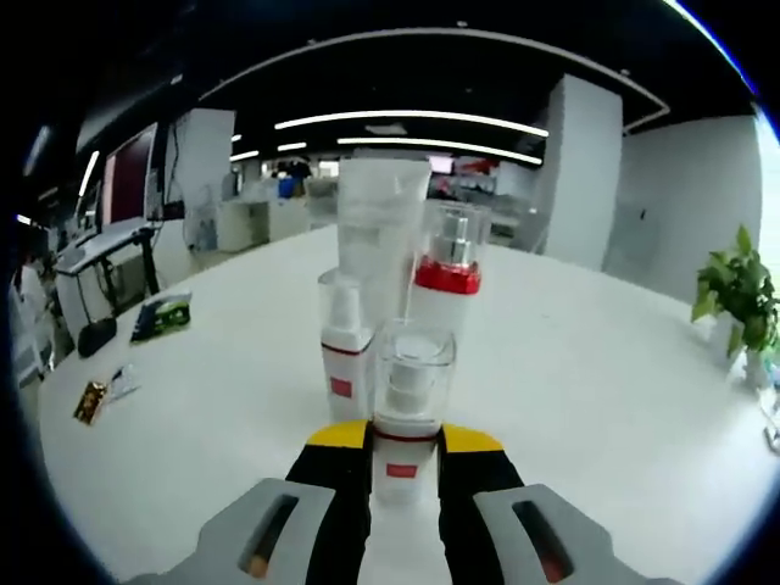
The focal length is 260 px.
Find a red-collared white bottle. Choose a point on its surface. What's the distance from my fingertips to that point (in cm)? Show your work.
Where the fingertips would meet: pixel (428, 410), depth ≈ 12.8 cm
Red-collared white bottle: pixel (456, 228), depth ≈ 13.5 cm
Ahead = object depth - fingertip depth = 13.5 - 12.8 = 0.7 cm
Right of the fingertips ≈ 1.6 cm
Down from the fingertips ≈ -9.7 cm
Total distance = √(ahead² + right² + down²) = √(0.7² + 1.6² + (-9.7)²) = 9.9 cm
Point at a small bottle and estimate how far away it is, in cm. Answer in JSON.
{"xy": [416, 362], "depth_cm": 8.3}
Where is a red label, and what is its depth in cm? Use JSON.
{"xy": [407, 472], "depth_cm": 10.4}
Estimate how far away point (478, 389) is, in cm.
23.9
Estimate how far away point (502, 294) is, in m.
0.477
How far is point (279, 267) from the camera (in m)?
0.503
